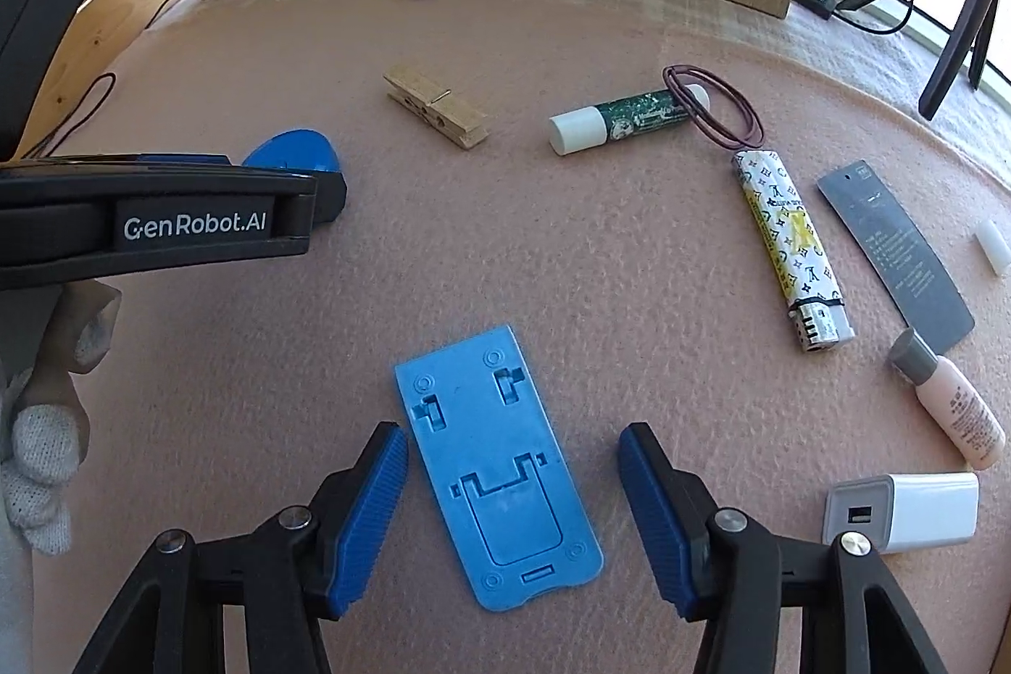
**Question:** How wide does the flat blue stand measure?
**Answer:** The flat blue stand: about 38 mm.

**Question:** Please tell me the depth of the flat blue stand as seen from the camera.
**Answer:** Its depth is about 118 mm.

